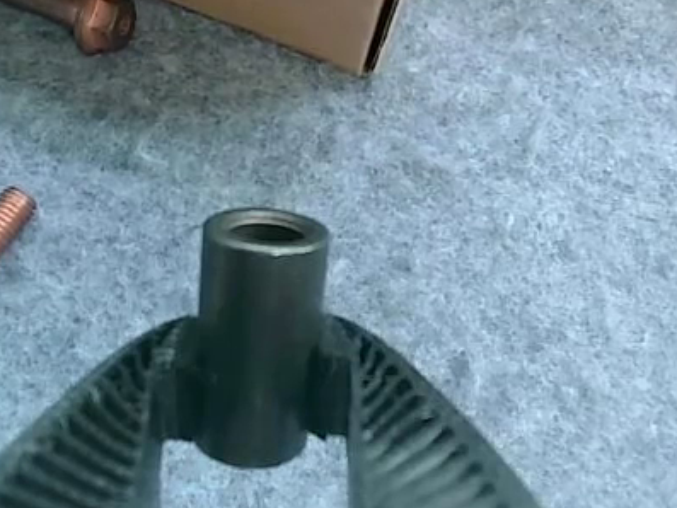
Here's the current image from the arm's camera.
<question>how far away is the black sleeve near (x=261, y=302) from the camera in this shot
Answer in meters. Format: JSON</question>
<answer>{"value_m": 0.110}</answer>
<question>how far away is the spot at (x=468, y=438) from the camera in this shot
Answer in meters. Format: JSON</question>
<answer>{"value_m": 0.099}</answer>
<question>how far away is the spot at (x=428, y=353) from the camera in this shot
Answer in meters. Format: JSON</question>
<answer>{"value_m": 0.201}</answer>
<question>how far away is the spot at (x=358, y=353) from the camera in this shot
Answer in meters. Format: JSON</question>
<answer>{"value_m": 0.116}</answer>
